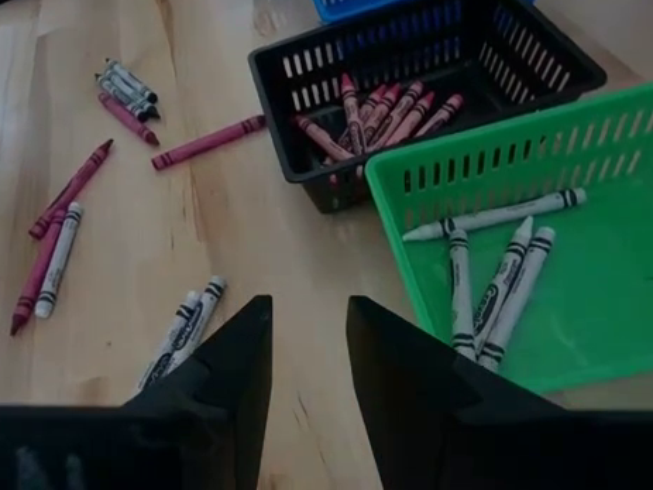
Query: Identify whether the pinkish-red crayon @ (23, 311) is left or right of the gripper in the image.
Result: left
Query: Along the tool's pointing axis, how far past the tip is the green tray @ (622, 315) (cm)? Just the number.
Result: 8.0
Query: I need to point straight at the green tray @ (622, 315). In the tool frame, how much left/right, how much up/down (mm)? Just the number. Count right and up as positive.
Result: (+144, -44)
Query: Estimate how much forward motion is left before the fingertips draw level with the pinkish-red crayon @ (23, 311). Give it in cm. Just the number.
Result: 14.8
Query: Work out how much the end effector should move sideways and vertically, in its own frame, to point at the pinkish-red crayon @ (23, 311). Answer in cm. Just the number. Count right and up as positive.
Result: (-16.2, -8.0)
